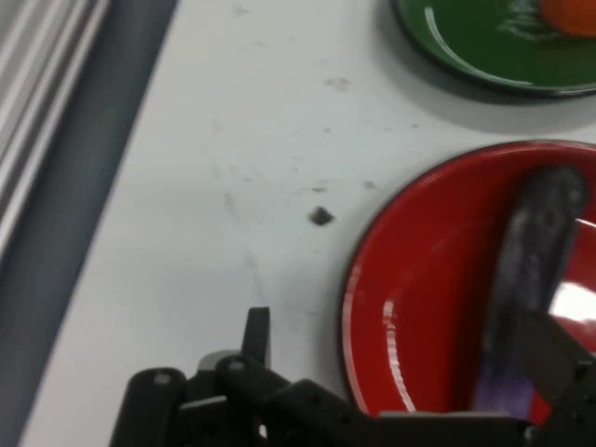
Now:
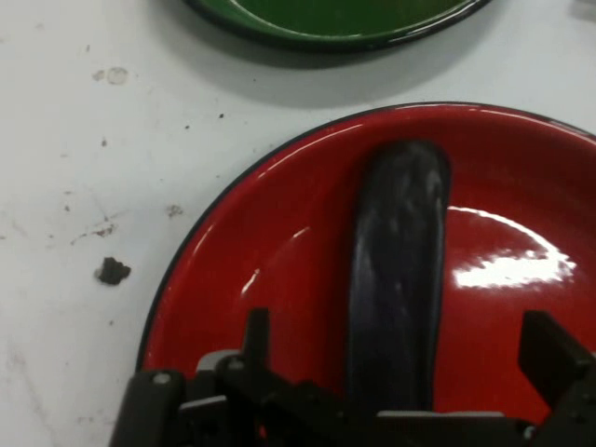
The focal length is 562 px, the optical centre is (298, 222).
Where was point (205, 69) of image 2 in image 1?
[407, 90]
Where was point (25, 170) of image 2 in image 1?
[270, 138]
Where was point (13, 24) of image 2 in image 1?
[272, 34]
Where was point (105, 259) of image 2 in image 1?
[318, 207]
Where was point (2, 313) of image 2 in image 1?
[244, 228]
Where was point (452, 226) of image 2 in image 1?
[579, 237]
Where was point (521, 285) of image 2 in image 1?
out of view
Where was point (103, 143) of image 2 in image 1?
[325, 130]
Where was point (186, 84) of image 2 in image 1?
[391, 98]
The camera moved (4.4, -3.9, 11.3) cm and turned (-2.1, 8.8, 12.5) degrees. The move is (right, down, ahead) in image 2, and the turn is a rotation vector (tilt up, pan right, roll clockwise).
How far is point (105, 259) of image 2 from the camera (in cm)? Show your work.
Match in image 1: (318, 207)
Lens distortion: small
Corrected for the turn = (318, 207) rotated by (2.1, -8.8, -12.5) degrees = (226, 192)
Shift in x = 226 - 105 = 121 px
Pixels from centre = 226 - 298 = -72 px
Depth = (focal length * move right - pixels from centre * move ahead) / shift = (562 * 4.4 - (-72) * 11.3) / 121 = (2472.8 - (-813.6)) / 121 = 3286.4 / 121 = 27.2 cm
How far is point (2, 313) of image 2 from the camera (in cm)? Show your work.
Match in image 1: (244, 228)
Lens distortion: small
Corrected for the turn = (244, 228) rotated by (2.1, -8.8, -12.5) degrees = (156, 229)
Shift in x = 156 - 2 = 154 px
Pixels from centre = 156 - 298 = -142 px
Depth = (focal length * move right - pixels from centre * move ahead) / shift = (562 * 4.4 - (-142) * 11.3) / 154 = (2472.8 - (-1604.6)) / 154 = 4077.4 / 154 = 26.5 cm
